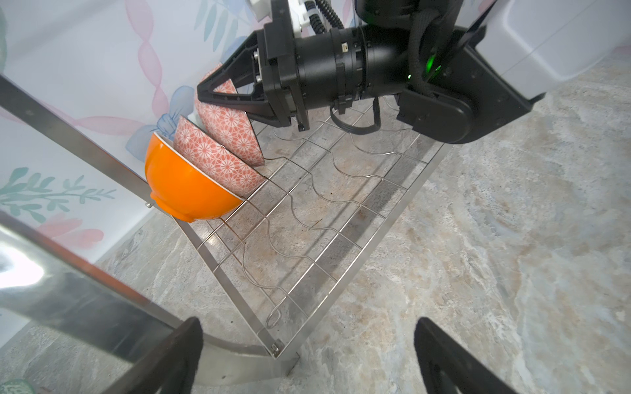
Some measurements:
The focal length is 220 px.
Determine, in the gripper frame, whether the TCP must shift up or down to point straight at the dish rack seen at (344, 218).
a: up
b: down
b
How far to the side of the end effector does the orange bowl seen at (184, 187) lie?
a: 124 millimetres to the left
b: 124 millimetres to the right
a
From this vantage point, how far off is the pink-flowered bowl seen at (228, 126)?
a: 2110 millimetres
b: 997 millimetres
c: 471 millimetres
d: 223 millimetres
d
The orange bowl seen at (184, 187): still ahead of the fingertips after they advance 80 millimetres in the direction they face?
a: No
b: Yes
b
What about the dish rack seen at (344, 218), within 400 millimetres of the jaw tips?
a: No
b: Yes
b
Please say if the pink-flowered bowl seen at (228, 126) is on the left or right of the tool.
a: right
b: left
b
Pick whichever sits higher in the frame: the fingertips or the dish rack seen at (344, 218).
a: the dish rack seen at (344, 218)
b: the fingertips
a
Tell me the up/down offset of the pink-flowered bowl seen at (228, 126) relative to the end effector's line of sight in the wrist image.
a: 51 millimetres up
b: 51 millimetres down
a
